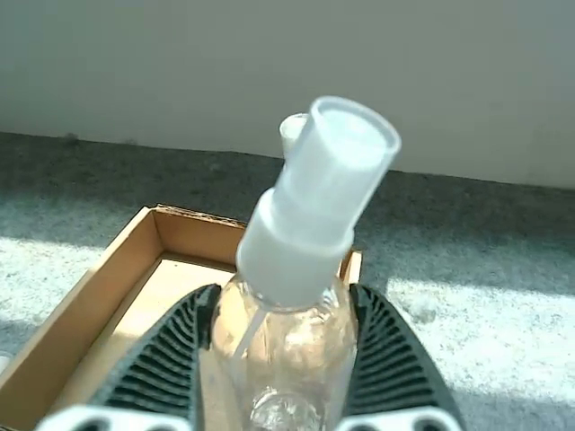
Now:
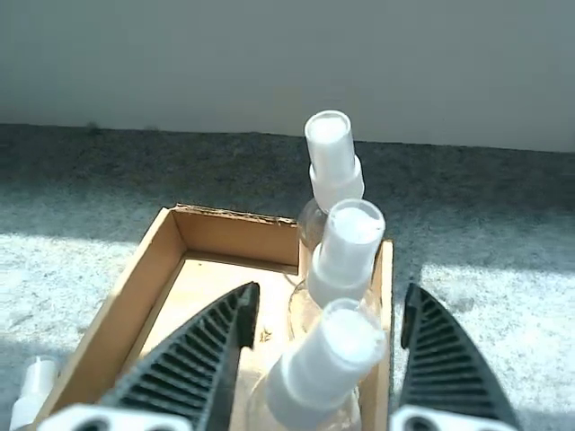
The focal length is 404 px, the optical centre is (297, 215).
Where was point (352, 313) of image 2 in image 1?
moved
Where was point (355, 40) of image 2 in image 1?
[330, 69]
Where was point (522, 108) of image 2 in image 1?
[482, 140]
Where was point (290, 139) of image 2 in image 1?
[265, 159]
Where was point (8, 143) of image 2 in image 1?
out of view
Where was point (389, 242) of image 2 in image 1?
[358, 253]
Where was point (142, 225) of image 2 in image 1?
[113, 232]
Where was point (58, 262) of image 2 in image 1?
[23, 263]
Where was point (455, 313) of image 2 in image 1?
[416, 323]
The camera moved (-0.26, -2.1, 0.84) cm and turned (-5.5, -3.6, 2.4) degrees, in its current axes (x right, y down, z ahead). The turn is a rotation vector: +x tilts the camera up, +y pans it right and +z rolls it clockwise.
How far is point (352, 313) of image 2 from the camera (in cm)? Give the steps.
Match in image 1: it moved, so can't triangulate
Estimated depth ≈ 10.2 cm
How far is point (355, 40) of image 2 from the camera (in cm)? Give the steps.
Match in image 1: (330, 69)
Lens distortion: small
Without the rotation = (330, 69) rotated by (5.5, 3.6, -2.4) degrees = (350, 20)
Shift in y = 20 − 40 = -20 px
Pixels from centre = 20 − 215 = -195 px
Depth = (focal length × move down − pixels from centre × move ahead) / shift = (404 × (-2.1) − (-195) × 0.84) / (-20) = (-848.4 − (-163.8)) / (-20) = -684.6 / (-20) = 34.2 cm
